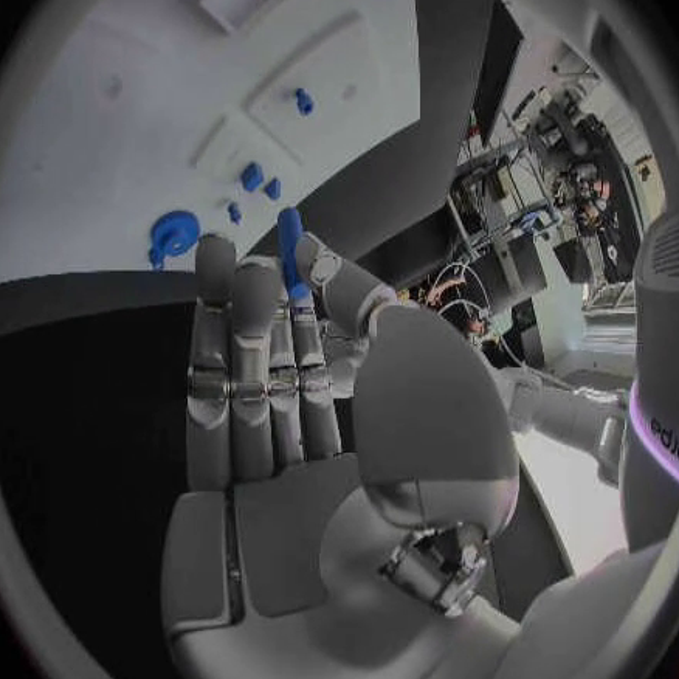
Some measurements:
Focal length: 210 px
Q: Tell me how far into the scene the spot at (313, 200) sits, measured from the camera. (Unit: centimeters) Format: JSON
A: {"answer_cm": 31.5}
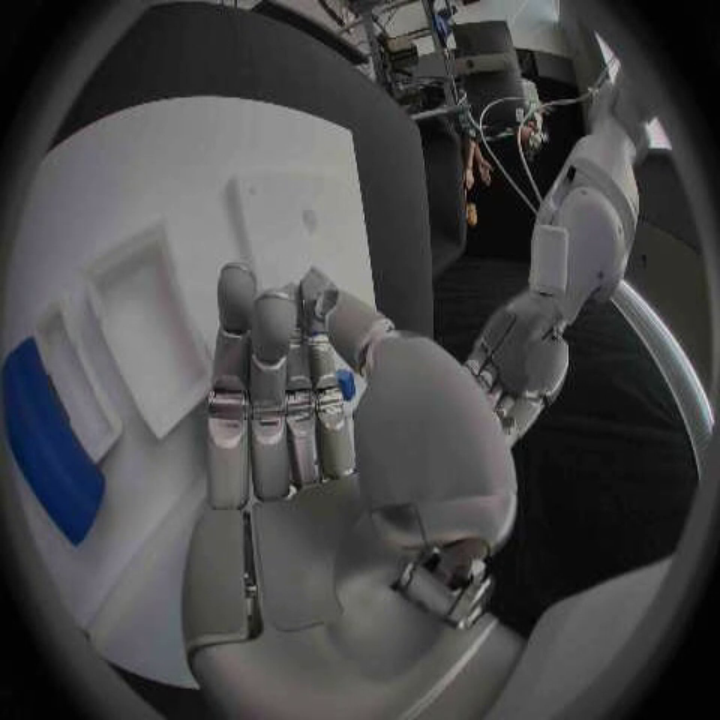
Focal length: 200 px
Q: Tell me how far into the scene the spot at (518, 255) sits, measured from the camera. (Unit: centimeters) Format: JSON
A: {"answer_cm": 220.3}
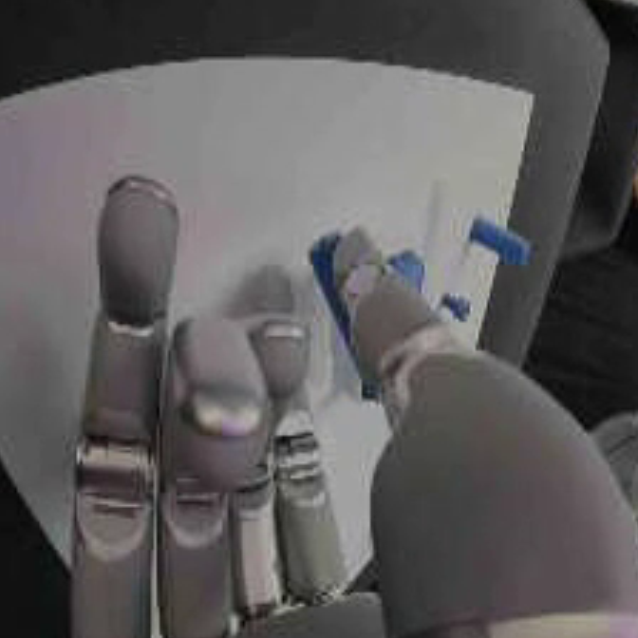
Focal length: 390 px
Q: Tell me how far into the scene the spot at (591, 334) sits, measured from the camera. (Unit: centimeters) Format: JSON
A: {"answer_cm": 164.0}
